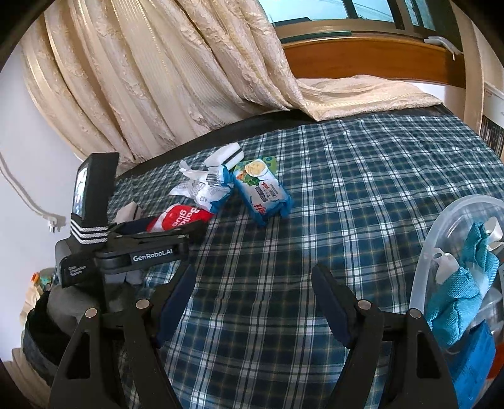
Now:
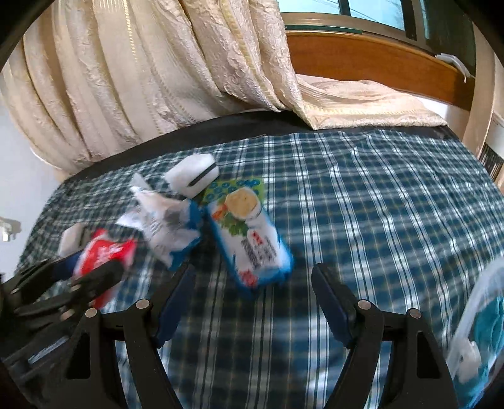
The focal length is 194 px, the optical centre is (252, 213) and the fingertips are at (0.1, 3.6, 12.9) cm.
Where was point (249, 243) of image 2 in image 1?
[260, 188]
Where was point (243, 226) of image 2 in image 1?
[256, 180]
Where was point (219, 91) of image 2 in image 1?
[240, 98]
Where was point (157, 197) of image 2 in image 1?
[200, 171]
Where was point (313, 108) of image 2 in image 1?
[315, 104]
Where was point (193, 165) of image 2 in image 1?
[224, 151]
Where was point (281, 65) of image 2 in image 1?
[283, 74]
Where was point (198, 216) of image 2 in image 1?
[229, 179]
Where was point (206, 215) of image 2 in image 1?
[234, 180]
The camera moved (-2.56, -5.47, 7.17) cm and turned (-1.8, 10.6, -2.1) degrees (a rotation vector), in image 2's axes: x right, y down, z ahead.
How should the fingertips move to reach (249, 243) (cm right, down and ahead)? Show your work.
Same point in image 1: (260, 188)
Lens distortion: small
With the camera's turn undone = (260, 188) rotated by (1.8, -10.6, 2.1) degrees = (225, 181)
Disparity in y = 181 − 243 = -62 px
Pixels from centre = 181 − 213 = -32 px
Depth = (focal length × move down − pixels from centre × move ahead) / disparity = (194 × (-5.47) − (-32) × 7.17) / (-62) = (-1061.18 − (-229.44)) / (-62) = -831.74 / (-62) = 13.4 cm
Right of the camera = (x − centre x) × depth / focal length = (249 − 252) × 13.4 / 194 = -0.2 cm
Down from the camera = (y − centre y) × depth / focal length = (243 − 213) × 13.4 / 194 = 2.1 cm
Offset = (right, down, depth) − fingertips = (-0.2, 2.1, 13.4) − (0.1, 3.6, 12.9) = (-0.3, -1.5, 0.5) cm
Between the fingers? maybe
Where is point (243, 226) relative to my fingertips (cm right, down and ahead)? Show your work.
Same point in image 1: (256, 180)
Lens distortion: small
With the camera's turn undone = (256, 180) rotated by (1.8, -10.6, 2.1) degrees = (221, 173)
Disparity in y = 173 − 226 = -53 px
Pixels from centre = 173 − 213 = -40 px
Depth = (focal length × move down − pixels from centre × move ahead) / disparity = (194 × (-5.47) − (-40) × 7.17) / (-53) = (-1061.18 − (-286.8)) / (-53) = -774.38 / (-53) = 14.6 cm
Right of the camera = (x − centre x) × depth / focal length = (243 − 252) × 14.6 / 194 = -0.7 cm
Down from the camera = (y − centre y) × depth / focal length = (226 − 213) × 14.6 / 194 = 1.0 cm
Offset = (right, down, depth) − fingertips = (-0.7, 1.0, 14.6) − (0.1, 3.6, 12.9) = (-0.8, -2.6, 1.7) cm
Between the fingers? no
